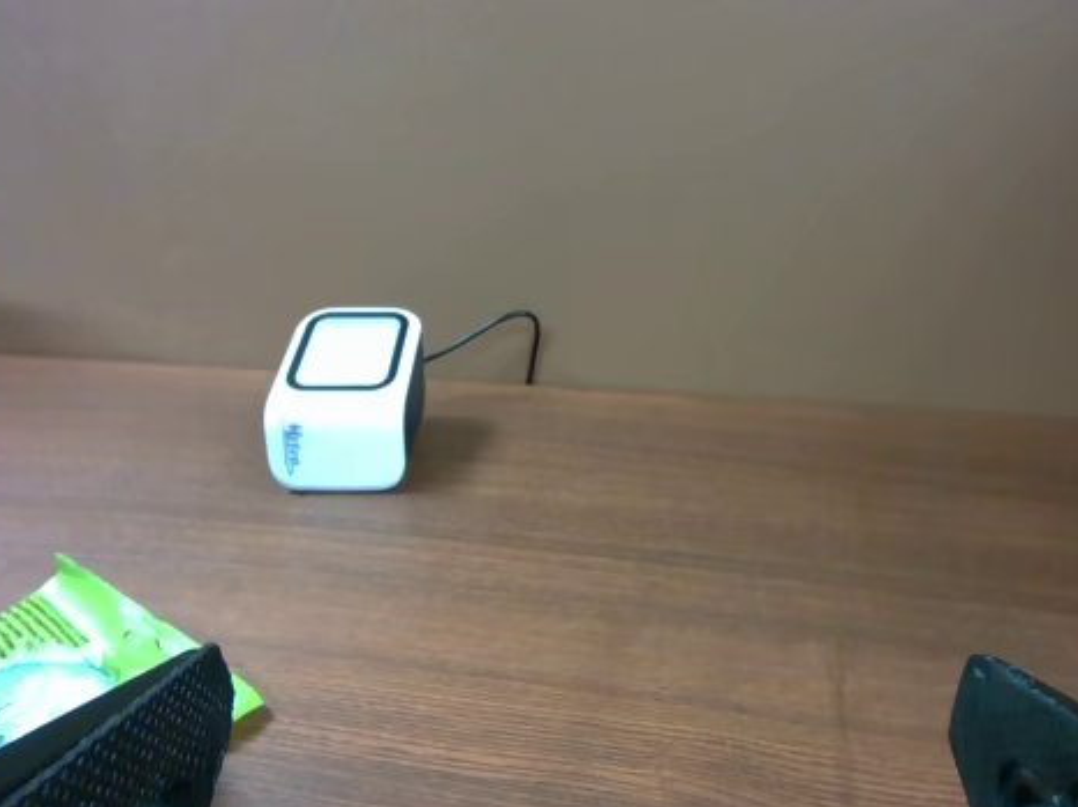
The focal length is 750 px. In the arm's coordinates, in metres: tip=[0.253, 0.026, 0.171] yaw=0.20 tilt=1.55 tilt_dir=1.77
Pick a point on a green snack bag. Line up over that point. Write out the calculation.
Green snack bag: pixel (10, 674)
Spot straight below the gripper: below the image
Offset right in the image ~ -0.220 m
Offset up in the image ~ 0.139 m
Image right, in the arm's axes = (cos(yaw), sin(yaw)) = (cos(0.20), sin(0.20)) = (0.980, 0.199)
Image up, in the arm's axes = (-sin(yaw), cos(yaw)) = (-0.199, 0.980)
Move = offset right * image right + offset up * image up = -0.220 * (0.980, 0.199) + 0.139 * (-0.199, 0.980) = (-0.243, 0.092) m
Goal = tip + move = (0.253, 0.026) + (-0.243, 0.092) = (0.010, 0.118) m
Distance to move = sqrt((-0.243)**2 + 0.092**2) = 0.260 m
Lined up before moving (within 0.02 m)? 0.260 >= 0.02, so no
